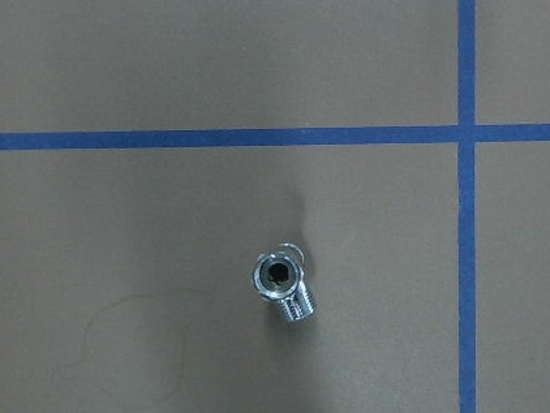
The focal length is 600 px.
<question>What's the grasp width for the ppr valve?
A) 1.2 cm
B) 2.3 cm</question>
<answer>B</answer>
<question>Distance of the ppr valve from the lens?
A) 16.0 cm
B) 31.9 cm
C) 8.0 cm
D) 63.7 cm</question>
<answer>B</answer>
